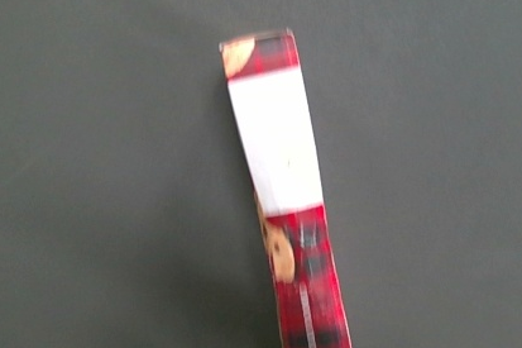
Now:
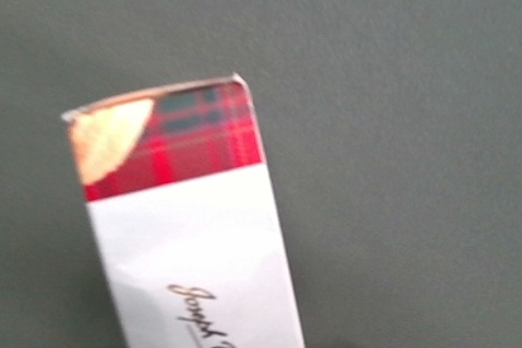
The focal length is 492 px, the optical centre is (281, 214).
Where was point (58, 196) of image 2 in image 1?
[174, 98]
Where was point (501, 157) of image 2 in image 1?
[420, 77]
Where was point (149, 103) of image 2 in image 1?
[253, 41]
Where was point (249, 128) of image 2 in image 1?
[289, 54]
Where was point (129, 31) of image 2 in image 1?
[215, 4]
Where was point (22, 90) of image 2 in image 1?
[154, 37]
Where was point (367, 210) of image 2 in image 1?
[345, 107]
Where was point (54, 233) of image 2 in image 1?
[172, 118]
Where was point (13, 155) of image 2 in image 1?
[149, 74]
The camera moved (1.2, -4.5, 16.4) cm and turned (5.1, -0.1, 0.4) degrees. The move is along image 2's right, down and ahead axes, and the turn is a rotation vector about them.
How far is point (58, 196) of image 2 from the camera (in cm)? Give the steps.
Match in image 1: (174, 98)
Lens distortion: small
Without the rotation = (174, 98) rotated by (-5.1, 0.1, -0.4) degrees = (176, 144)
Disparity in x = 176 - 58 = 118 px
Pixels from centre = 176 - 281 = -105 px
Depth = (focal length * move right - pixels from centre * move ahead) / disparity = (492 * 1.2 - (-105) * 16.4) / 118 = (590.4 - (-1722)) / 118 = 2312.4 / 118 = 19.6 cm
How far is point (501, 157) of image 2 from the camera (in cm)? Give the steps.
Match in image 1: (420, 77)
Lens distortion: small
Without the rotation = (420, 77) rotated by (-5.1, 0.1, -0.4) degrees = (417, 122)
Disparity in x = 417 - 501 = -84 px
Pixels from centre = 417 - 281 = 136 px
Depth = (focal length * move right - pixels from centre * move ahead) / disparity = (492 * 1.2 - 136 * 16.4) / (-84) = (590.4 - 2230.4) / (-84) = -1640 / (-84) = 19.5 cm
